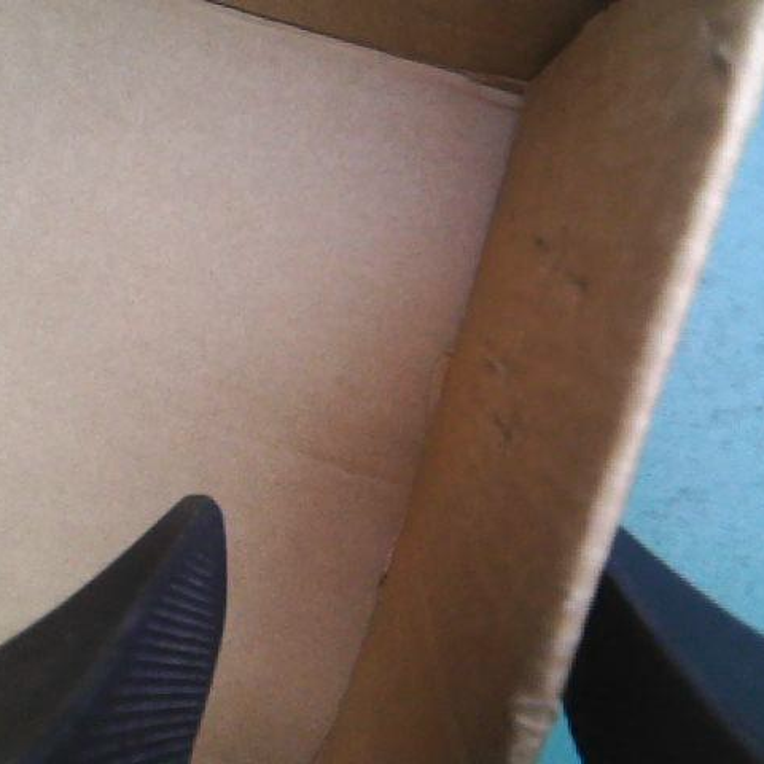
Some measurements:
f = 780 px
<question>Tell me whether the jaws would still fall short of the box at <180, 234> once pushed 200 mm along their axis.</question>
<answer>No</answer>
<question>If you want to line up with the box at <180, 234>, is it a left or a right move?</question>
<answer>Left</answer>
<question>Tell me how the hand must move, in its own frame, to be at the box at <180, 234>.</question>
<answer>46 mm left, 33 mm up, 78 mm forward</answer>
